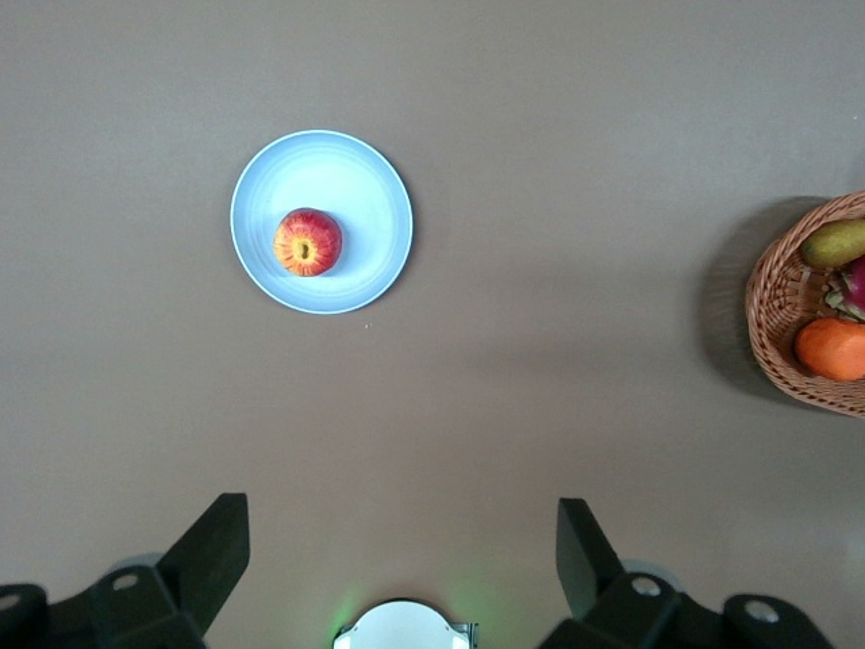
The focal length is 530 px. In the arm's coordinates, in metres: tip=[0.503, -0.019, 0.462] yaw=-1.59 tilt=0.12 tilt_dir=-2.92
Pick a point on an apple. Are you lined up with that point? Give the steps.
Apple: at (307, 239)
Spot straight below the gripper: (416, 304)
Gap right in the image ≈ -0.109 m
Gap up in the image ≈ 0.081 m
Image right, in the arm's axes = (cos(yaw), sin(yaw)) = (cos(-1.59), sin(-1.59)) = (-0.019, -1.000)
Image up, in the arm's axes = (-sin(yaw), cos(yaw)) = (1.000, -0.019)
Move = gap right * image right + gap up * image up = -0.109 * (-0.019, -1.000) + 0.081 * (1.000, -0.019) = (0.083, 0.107) m
Target = tip + move = (0.503, -0.019) + (0.083, 0.107) = (0.586, 0.088) m
Length of the move = sqrt(0.083^2 + 0.107^2) = 0.135 m
Lined up (within 0.02 m)? 0.135 >= 0.02, so no
